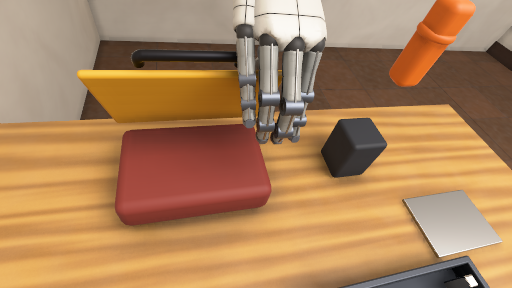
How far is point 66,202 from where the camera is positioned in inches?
12.17

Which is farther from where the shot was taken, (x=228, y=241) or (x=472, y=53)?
(x=472, y=53)

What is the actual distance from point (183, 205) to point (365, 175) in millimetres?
286

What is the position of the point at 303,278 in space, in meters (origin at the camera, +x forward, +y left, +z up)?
(0.299, -0.056, -0.157)

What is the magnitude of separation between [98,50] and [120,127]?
5.297ft

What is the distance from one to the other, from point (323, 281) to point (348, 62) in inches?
81.45

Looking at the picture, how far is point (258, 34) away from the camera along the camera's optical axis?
0.198m

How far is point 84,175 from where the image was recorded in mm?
334

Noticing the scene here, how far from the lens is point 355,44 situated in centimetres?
222.3

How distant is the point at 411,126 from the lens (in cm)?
50.8

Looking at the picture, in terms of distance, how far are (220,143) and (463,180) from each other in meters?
0.420

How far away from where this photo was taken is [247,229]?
0.324 m

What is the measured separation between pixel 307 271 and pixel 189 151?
205mm

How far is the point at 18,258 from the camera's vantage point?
26.6 centimetres

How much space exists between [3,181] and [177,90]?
25.9 centimetres

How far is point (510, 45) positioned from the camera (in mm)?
2474

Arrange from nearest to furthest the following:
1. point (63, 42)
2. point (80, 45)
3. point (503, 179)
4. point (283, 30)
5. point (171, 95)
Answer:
1. point (283, 30)
2. point (171, 95)
3. point (503, 179)
4. point (63, 42)
5. point (80, 45)

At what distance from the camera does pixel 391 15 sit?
2.075 metres

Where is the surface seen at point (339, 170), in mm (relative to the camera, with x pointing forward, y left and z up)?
(377, -123, -39)

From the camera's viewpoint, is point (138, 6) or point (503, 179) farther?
point (138, 6)

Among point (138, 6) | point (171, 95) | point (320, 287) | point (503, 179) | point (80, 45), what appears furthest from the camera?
point (138, 6)

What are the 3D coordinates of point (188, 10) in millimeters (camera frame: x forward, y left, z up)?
(1702, 450, 890)

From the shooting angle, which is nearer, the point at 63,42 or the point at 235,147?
the point at 235,147
